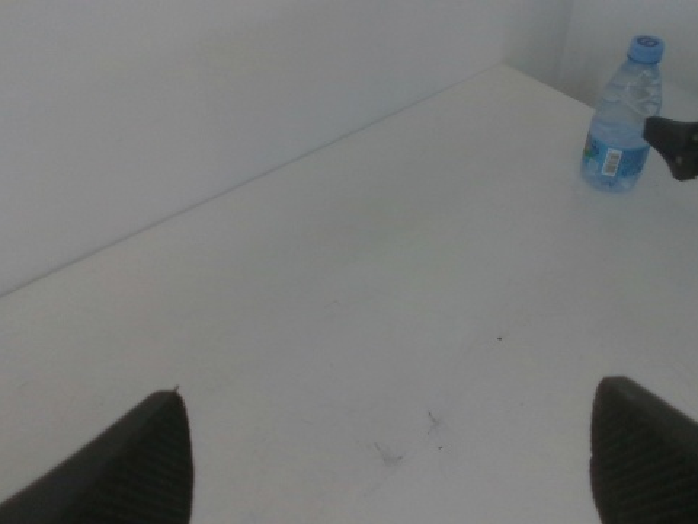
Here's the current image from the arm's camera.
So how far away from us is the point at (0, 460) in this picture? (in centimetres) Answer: 52.6 cm
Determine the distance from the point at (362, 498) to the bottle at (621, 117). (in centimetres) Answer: 44.5 cm
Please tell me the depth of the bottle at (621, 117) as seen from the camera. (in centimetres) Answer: 64.9 cm
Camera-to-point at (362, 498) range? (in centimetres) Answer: 47.7 cm
